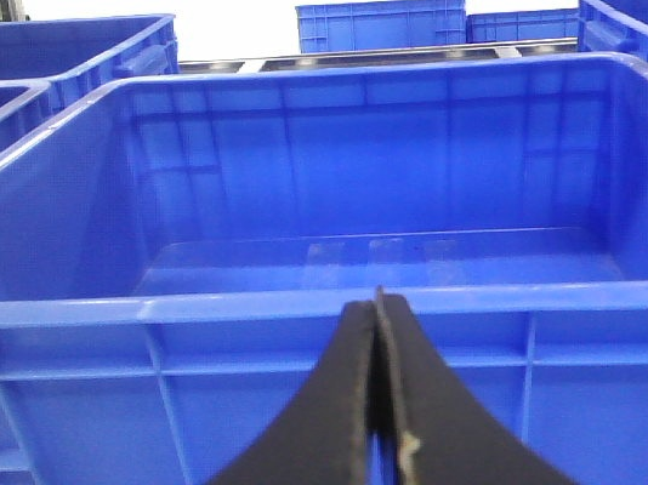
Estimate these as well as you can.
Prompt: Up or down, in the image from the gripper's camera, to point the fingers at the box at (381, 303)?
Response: up

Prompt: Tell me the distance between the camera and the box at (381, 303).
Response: about 0.109m

